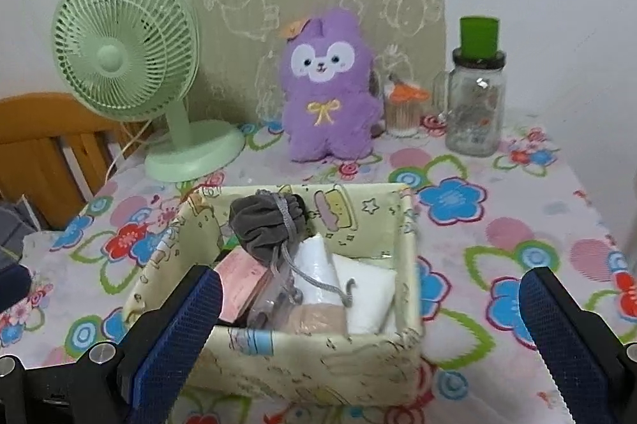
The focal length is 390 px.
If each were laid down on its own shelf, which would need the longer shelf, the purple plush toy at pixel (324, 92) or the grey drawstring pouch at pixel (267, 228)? the purple plush toy
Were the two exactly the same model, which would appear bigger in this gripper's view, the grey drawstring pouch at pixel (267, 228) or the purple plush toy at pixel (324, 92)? the grey drawstring pouch
